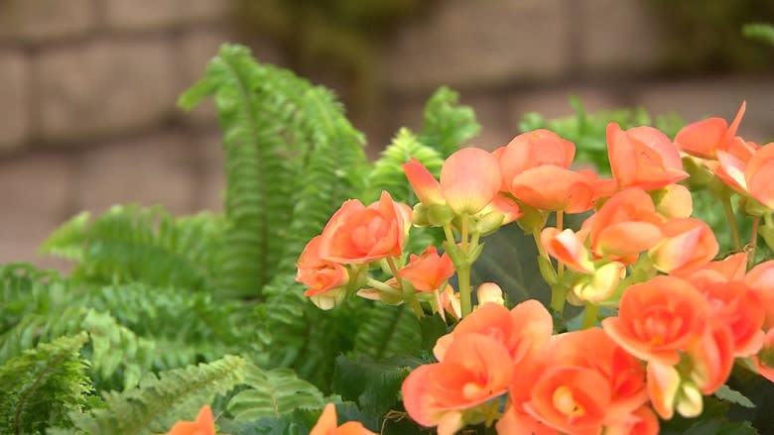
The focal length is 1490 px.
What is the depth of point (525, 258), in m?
0.833
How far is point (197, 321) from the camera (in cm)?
99.2
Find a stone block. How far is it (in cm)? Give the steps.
Position in the image: (104, 87)
Edge pixels: (40, 102), (174, 71)
Size in pixels = sqrt((174 - 40)^2 + (102 - 71)^2) = 138 px
True size ≈ 30.2 cm
Distance from the camera = focal length * true size / size in pixels = 1490 * 30.2 / 138 = 326.1 cm
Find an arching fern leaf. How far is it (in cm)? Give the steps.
Position in the image: (138, 247)
Edge pixels: (43, 245), (213, 249)
Size in pixels = sqrt((213 - 43)^2 + (249 - 245)^2) = 170 px
True size ≈ 13.4 cm
Distance from the camera = focal length * true size / size in pixels = 1490 * 13.4 / 170 = 117.4 cm
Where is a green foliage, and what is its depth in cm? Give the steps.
Position in the image: (273, 163)
Edge pixels: (259, 294), (271, 66)
Size in pixels = sqrt((271 - 259)^2 + (294 - 66)^2) = 228 px
True size ≈ 16.4 cm
Distance from the camera = focal length * true size / size in pixels = 1490 * 16.4 / 228 = 107.2 cm
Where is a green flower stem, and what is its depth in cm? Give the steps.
Position in the image: (554, 287)
Edge pixels: (535, 229), (562, 311)
Size in pixels = sqrt((562 - 535)^2 + (311 - 229)^2) = 86 px
True size ≈ 4.2 cm
Distance from the camera = focal length * true size / size in pixels = 1490 * 4.2 / 86 = 72.8 cm
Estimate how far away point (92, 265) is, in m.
1.172
